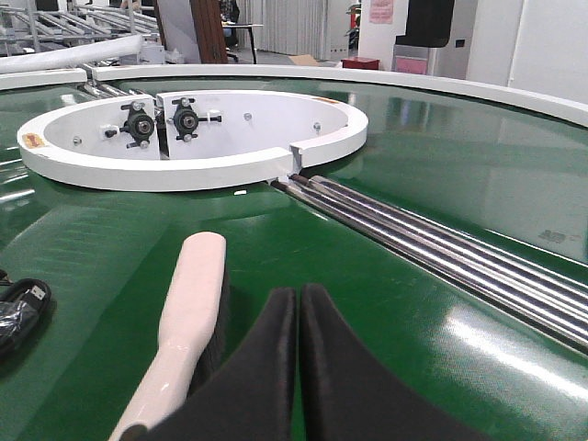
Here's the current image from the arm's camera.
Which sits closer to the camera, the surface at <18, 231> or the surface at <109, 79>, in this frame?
That would be the surface at <18, 231>.
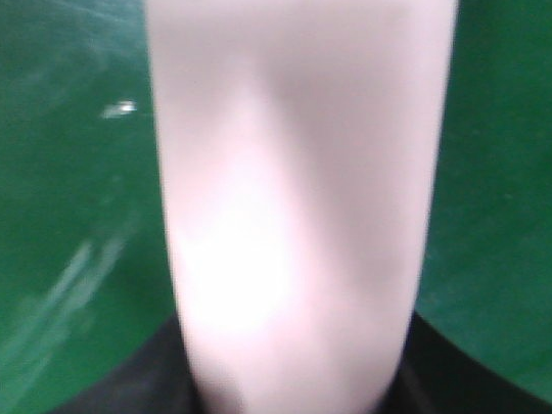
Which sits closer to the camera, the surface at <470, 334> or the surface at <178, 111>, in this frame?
That would be the surface at <178, 111>.
